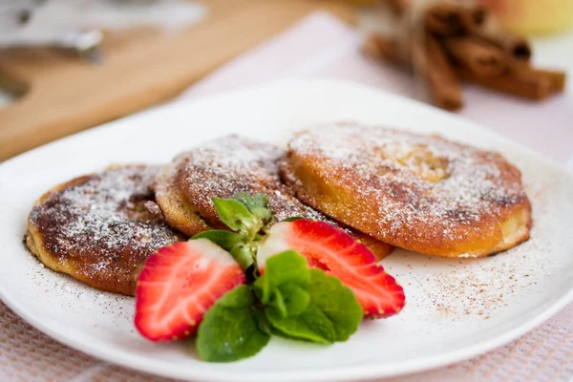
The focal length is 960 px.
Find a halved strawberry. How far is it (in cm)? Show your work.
Position in the image: (337, 263)
Opposite edges: (272, 226), (402, 301)
Apparent size = sqrt((402 - 272)^2 + (301 - 226)^2) = 150 px
Real size: about 4.1 cm
Depth = focal length * real size / apparent size = 960 * 4.1 / 150 = 26.2 cm
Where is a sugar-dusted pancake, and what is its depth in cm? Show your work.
Position in the image: (411, 188)
Opposite edges: (286, 158), (531, 221)
Apparent size = sqrt((531 - 286)^2 + (221 - 158)^2) = 253 px
Real size: about 8.0 cm
Depth = focal length * real size / apparent size = 960 * 8.0 / 253 = 30.4 cm
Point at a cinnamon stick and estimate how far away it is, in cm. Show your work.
Position in the image: (511, 84)
Opposite edges: (457, 74), (549, 91)
Apparent size = sqrt((549 - 457)^2 + (91 - 74)^2) = 94 px
Real size: about 4.3 cm
Depth = focal length * real size / apparent size = 960 * 4.3 / 94 = 43.9 cm
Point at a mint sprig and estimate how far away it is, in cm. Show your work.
Position in the image: (270, 292)
Opposite edges: (213, 199), (316, 342)
Apparent size = sqrt((316 - 213)^2 + (342 - 199)^2) = 176 px
Real size: about 4.7 cm
Depth = focal length * real size / apparent size = 960 * 4.7 / 176 = 25.6 cm
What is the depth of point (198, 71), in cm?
46.0
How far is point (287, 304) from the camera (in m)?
0.254
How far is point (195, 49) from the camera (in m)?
0.488
